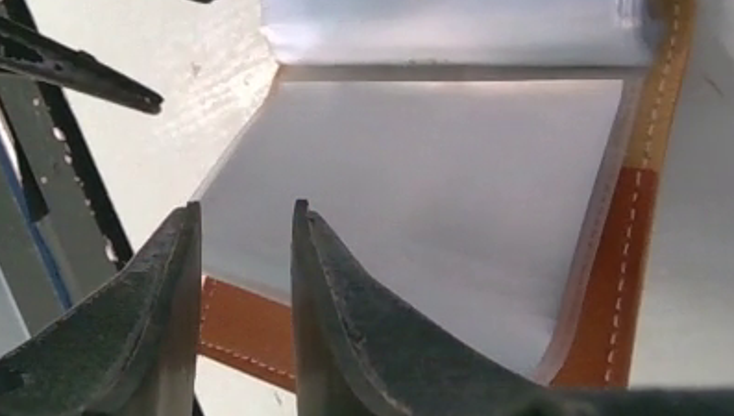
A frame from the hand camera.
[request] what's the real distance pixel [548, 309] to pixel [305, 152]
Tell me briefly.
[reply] 7.0 centimeters or so.
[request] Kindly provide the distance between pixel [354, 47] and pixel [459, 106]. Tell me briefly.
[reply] It comes to 3.3 centimeters.
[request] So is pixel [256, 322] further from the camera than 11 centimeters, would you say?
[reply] Yep
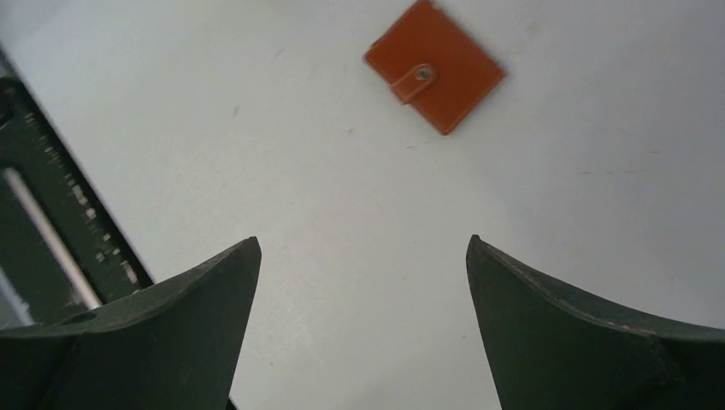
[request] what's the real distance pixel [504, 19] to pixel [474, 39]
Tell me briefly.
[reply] 3.3 centimeters or so.
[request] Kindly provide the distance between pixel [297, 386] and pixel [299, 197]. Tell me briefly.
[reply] It comes to 18.1 centimeters.
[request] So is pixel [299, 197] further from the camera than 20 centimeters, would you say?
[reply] Yep
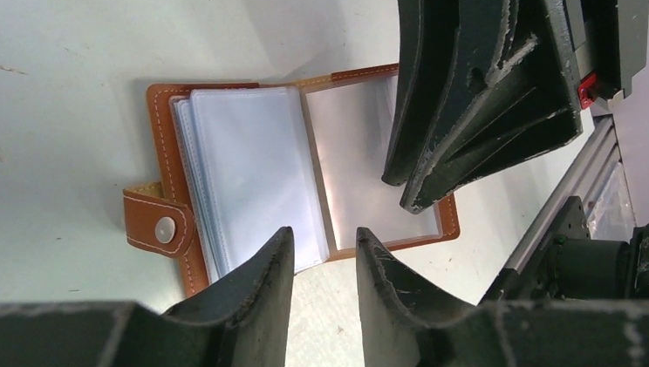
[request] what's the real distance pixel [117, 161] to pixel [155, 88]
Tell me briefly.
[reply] 3.6 centimeters or so.
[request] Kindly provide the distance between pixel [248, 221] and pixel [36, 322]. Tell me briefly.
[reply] It comes to 15.1 centimeters.
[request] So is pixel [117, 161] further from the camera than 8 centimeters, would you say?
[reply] Yep
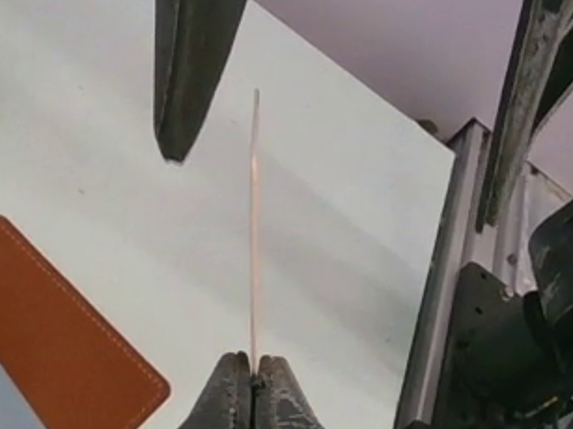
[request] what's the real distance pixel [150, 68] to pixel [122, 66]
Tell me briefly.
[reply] 2.2 centimeters or so.
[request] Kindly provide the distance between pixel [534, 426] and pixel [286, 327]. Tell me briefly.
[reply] It comes to 17.8 centimeters.
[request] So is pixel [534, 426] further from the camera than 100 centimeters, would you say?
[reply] Nope
